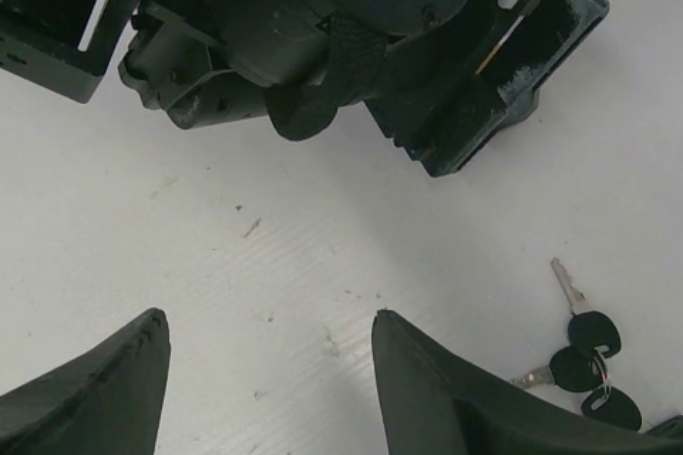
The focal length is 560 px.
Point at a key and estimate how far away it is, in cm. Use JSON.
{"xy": [576, 373], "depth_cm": 26.5}
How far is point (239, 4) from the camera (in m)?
0.136
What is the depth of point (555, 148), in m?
0.299
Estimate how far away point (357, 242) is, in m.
0.317
